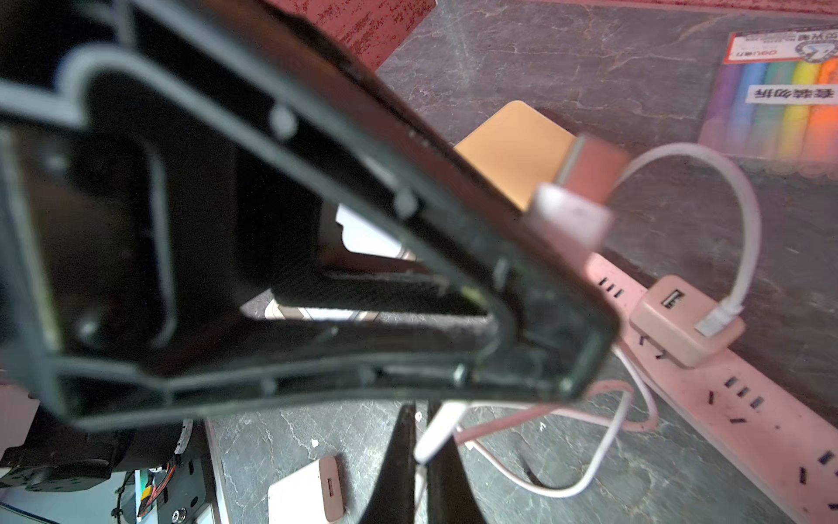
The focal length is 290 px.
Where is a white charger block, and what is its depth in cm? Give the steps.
Location: (303, 497)
Edge pixels: (268, 492), (340, 489)
Apparent size = sqrt((340 - 268)**2 + (492 - 489)**2) = 72 px
Physical size ~ 6.7 cm
Depth = focal length * physical size / apparent size = 290 * 6.7 / 72 = 27.0 cm
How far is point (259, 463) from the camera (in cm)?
31.4
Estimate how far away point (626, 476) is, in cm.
19.6
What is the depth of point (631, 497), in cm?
19.1
